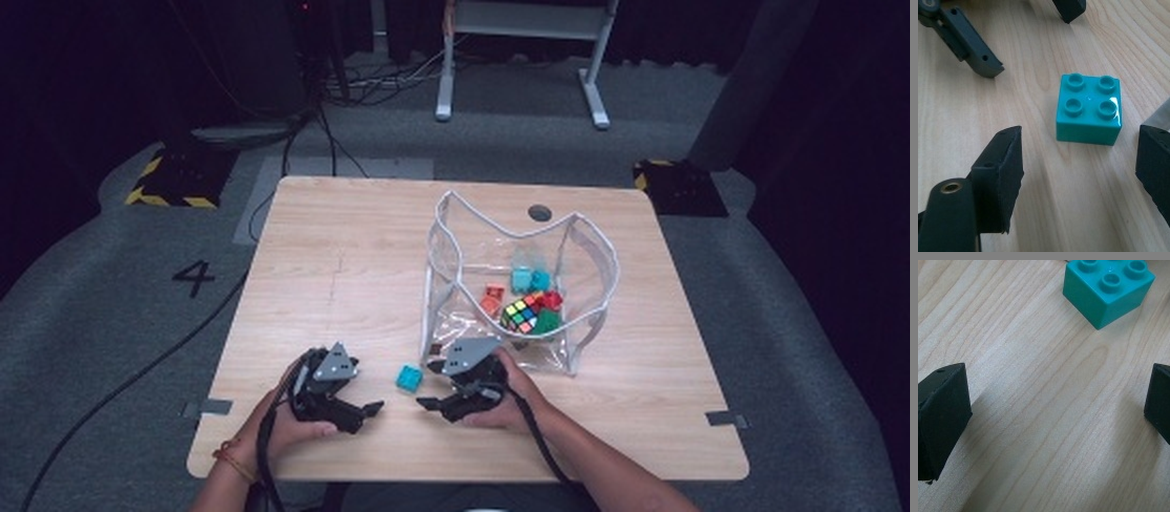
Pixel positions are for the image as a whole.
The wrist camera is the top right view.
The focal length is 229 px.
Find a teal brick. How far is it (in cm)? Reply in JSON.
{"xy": [1089, 108], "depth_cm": 11.1}
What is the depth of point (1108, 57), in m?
0.16
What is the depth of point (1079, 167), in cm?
11.5
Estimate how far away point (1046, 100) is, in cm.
13.9
